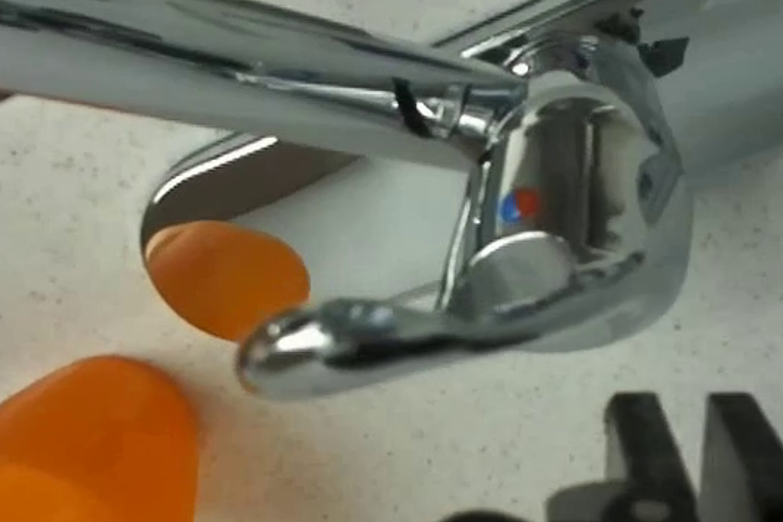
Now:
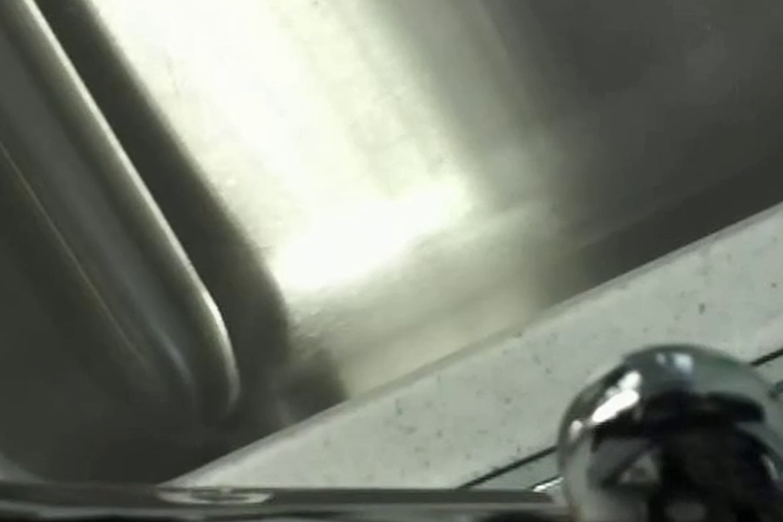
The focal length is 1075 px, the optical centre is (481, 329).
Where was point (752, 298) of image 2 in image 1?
out of view
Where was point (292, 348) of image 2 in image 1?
hidden
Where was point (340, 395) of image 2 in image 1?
hidden
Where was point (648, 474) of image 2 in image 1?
on the gripper
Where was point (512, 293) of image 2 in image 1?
out of view
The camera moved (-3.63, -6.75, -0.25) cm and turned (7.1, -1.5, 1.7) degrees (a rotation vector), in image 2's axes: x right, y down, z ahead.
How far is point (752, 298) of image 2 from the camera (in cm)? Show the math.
Same point in image 1: out of view, so can't triangulate
Depth ~ 28.2 cm
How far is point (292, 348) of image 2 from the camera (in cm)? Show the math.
Same point in image 1: hidden, so can't triangulate
Depth ~ 42.9 cm
